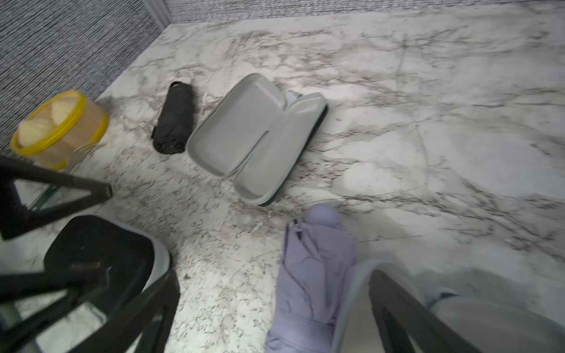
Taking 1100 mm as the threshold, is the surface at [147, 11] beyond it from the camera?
No.
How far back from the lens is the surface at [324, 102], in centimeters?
30
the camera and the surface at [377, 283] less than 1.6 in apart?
No.
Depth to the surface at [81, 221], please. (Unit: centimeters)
29
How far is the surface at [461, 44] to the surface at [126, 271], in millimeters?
581
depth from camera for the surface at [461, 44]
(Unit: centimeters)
33
